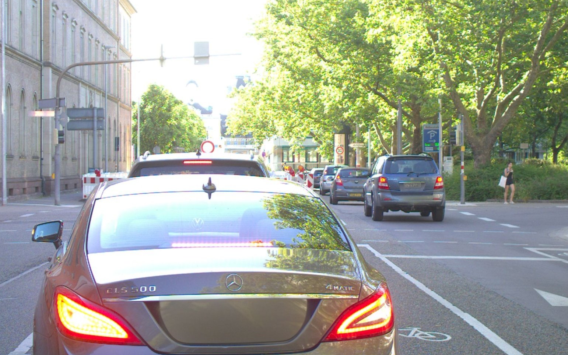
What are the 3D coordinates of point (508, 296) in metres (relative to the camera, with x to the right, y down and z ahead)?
(2.64, 1.39, 14.90)

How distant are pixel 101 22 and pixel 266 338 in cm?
6774

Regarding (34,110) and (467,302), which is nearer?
(467,302)

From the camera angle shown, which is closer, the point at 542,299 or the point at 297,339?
the point at 297,339

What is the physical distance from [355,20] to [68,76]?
15.9 m

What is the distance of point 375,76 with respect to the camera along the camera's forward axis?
230ft

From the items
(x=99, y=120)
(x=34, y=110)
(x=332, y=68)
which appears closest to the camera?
(x=34, y=110)

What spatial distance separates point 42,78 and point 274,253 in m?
48.9

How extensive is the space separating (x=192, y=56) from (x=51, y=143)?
11074 millimetres

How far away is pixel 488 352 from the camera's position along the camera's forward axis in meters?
10.4

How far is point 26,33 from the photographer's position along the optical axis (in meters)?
49.9

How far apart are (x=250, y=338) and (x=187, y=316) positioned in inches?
12.7

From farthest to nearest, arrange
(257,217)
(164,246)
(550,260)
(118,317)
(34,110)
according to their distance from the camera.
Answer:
(34,110) > (550,260) > (257,217) > (164,246) > (118,317)

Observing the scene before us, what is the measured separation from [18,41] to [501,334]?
4042 centimetres

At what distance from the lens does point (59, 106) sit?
5649 cm

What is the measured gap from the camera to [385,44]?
65.4 metres

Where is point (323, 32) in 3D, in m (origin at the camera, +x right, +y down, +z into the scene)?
(2.23, -8.14, 71.35)

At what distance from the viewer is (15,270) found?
59.5ft

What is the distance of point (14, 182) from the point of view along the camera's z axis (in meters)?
47.2

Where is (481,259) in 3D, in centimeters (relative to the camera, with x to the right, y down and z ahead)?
(323, 133, 2068)

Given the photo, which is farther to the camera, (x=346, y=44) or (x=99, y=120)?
(x=346, y=44)

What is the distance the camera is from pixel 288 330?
5.77 m

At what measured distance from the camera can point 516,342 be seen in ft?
36.2
